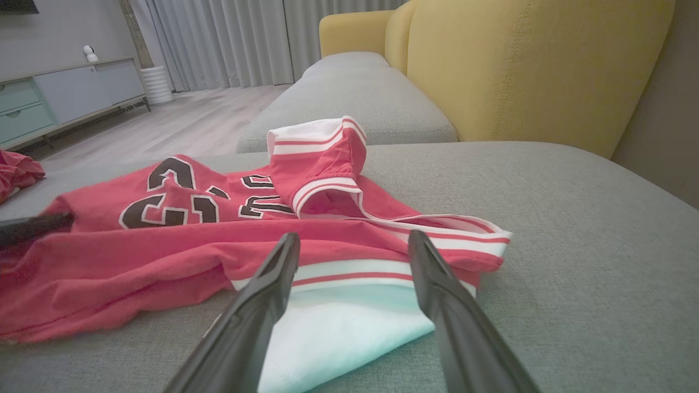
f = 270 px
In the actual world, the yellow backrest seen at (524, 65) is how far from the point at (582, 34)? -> approx. 9.9 cm
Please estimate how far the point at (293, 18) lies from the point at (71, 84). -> approx. 232.6 cm
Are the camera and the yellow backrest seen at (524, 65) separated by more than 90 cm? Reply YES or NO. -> NO
